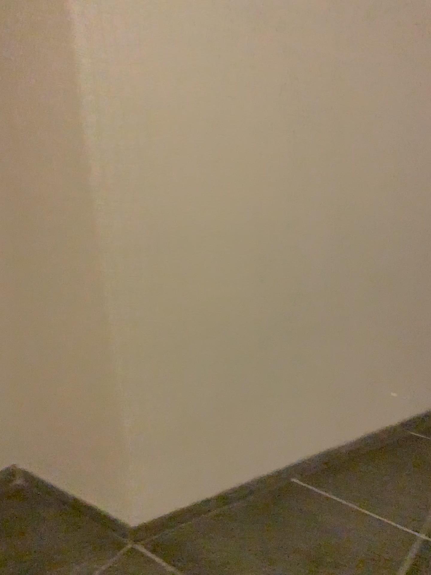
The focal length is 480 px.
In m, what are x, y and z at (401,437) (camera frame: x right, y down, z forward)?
(0.80, 0.67, 2.04)

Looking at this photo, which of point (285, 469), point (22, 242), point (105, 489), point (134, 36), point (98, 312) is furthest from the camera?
point (285, 469)

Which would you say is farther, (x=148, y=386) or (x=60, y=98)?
(x=148, y=386)

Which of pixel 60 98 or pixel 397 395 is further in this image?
pixel 397 395

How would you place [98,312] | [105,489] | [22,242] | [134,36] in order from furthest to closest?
[105,489]
[22,242]
[98,312]
[134,36]

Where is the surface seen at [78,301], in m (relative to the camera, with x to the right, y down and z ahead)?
(-0.42, 0.06, 1.46)

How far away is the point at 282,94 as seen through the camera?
150 centimetres

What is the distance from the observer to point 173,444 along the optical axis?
1596 mm

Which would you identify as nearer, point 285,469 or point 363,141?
point 363,141

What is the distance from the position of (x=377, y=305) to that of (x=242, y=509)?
92cm

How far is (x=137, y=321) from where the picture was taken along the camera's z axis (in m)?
1.45

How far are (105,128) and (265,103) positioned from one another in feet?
1.66

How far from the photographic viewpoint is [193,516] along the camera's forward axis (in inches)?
65.7

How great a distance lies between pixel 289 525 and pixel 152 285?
3.10 feet

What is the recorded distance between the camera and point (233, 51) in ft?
4.56

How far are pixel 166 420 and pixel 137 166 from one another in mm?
811

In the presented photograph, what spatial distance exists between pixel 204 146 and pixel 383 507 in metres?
1.38

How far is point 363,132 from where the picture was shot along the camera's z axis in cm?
168

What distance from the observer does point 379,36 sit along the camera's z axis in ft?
5.28

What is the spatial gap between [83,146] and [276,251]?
0.70 meters

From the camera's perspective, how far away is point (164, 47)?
4.25ft

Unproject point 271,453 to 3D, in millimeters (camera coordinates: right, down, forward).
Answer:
(218, 658, 1822)

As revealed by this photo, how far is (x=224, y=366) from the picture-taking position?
1.62 metres
